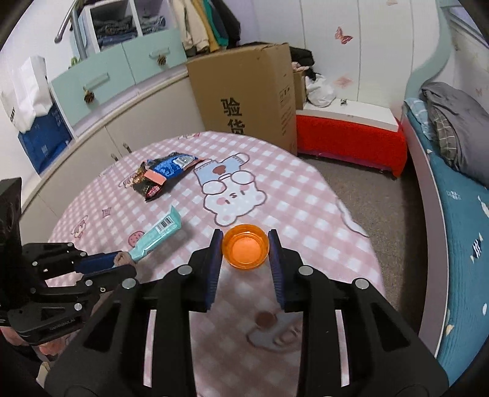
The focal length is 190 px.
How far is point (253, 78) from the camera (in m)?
0.696
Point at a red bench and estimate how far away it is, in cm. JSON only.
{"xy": [351, 137], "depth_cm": 99.9}
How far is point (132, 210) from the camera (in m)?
0.246
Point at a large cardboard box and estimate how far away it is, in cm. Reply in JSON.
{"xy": [244, 94], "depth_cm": 77.6}
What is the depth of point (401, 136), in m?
0.817
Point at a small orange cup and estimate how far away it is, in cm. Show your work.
Pixel: (245, 250)
Endpoints: (245, 223), (245, 270)
Apparent size = 270 − 223 = 47 px
Real size ≈ 3.1 cm
Depth = focal length × real size / apparent size = 190 × 3.1 / 47 = 12.5 cm
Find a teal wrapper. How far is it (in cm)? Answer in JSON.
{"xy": [161, 228], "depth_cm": 16.5}
